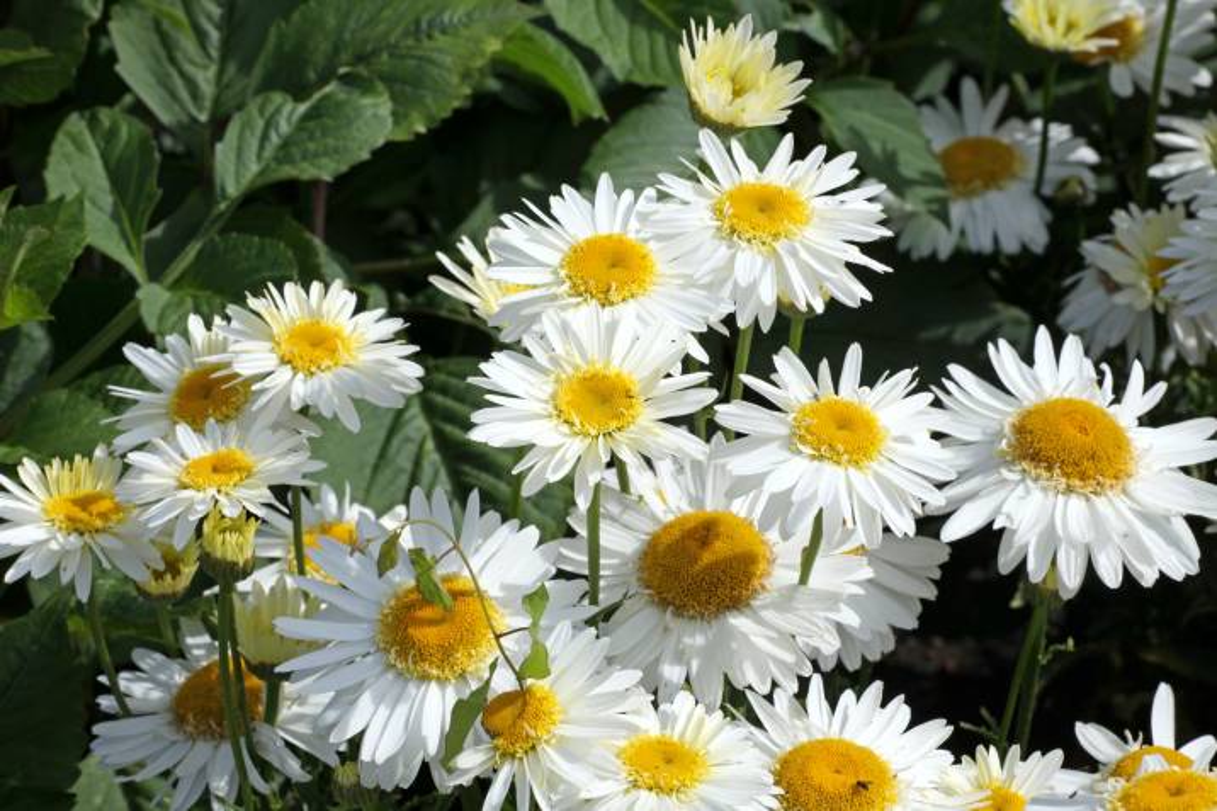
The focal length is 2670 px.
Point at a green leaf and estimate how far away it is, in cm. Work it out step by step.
Position in the image: (430, 449)
Edge pixels: (322, 425), (566, 487)
Span in pixels = √((566 − 322)² + (487 − 425)²) = 252 px
True span ≈ 6.4 cm
Depth = focal length × true span / span in pixels = 2670 × 6.4 / 252 = 67.8 cm
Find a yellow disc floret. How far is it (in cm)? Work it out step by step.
Position in the image: (706, 563)
Edge pixels: (638, 572), (772, 555)
Span in pixels = √((772 − 638)² + (572 − 555)²) = 135 px
True span ≈ 2.7 cm
Depth = focal length × true span / span in pixels = 2670 × 2.7 / 135 = 53.4 cm
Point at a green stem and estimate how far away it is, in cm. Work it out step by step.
Position in the image: (104, 650)
Edge pixels: (89, 592), (124, 714)
Span in pixels = √((124 − 89)² + (714 − 592)²) = 127 px
True span ≈ 2.6 cm
Depth = focal length × true span / span in pixels = 2670 × 2.6 / 127 = 54.7 cm
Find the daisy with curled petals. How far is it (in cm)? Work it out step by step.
Position in the image: (711, 584)
Edge pixels: (575, 512), (837, 648)
Span in pixels = √((837 − 575)² + (648 − 512)²) = 295 px
True span ≈ 5.9 cm
Depth = focal length × true span / span in pixels = 2670 × 5.9 / 295 = 53.4 cm
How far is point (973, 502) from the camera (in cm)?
53.2
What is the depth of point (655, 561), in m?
0.539
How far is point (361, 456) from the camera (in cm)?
67.5
